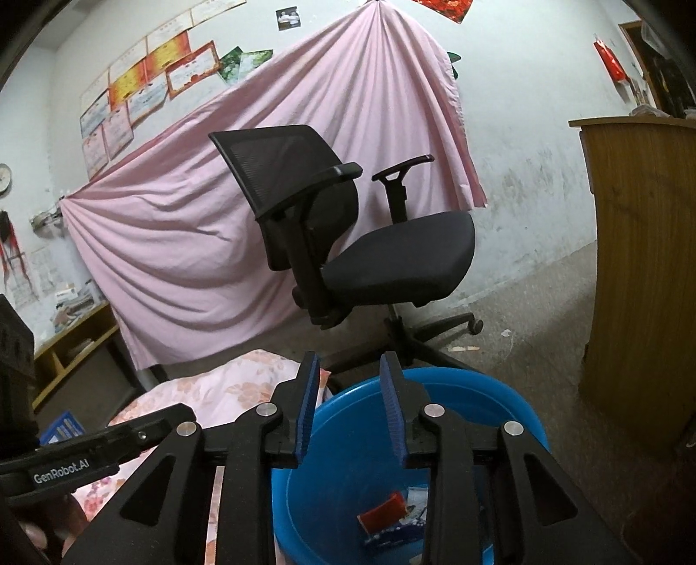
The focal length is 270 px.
Q1. depth check: the spot at pixel (409,157) beyond the black office chair at (399,258)?
A1. yes

Q2. What is the distance between the camera and the trash at (392,517)? A rough figure will do. Reply in plain English.
A2. I'd say 309 millimetres.

Q3. Is the pink sheet at (183,244) farther from the camera than the spot at pixel (153,379), or is it the other way around? Reply in plain English.
A3. The spot at pixel (153,379), it's more distant.

